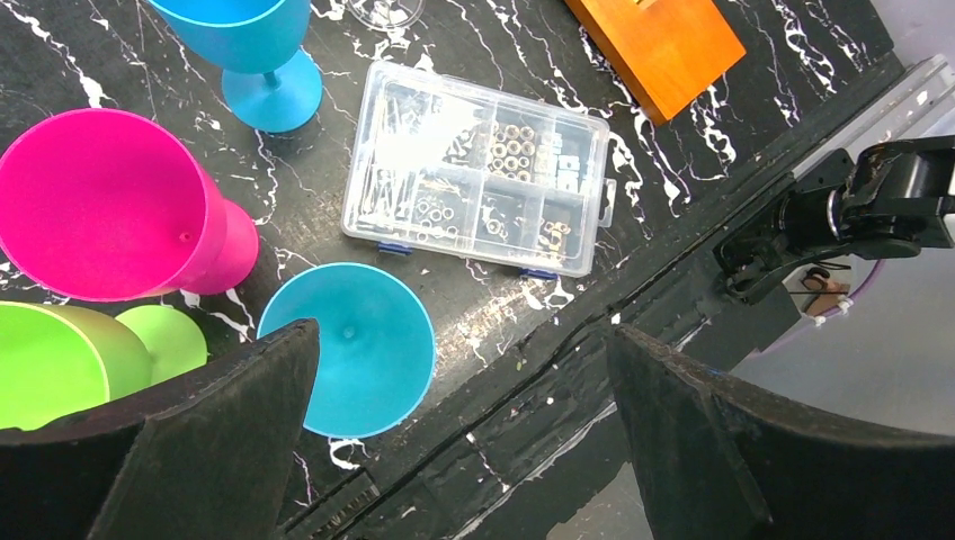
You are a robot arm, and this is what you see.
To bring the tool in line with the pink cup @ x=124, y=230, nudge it left.
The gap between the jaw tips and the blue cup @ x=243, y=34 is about nineteen centimetres.
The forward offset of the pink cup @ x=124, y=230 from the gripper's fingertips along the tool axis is eleven centimetres.
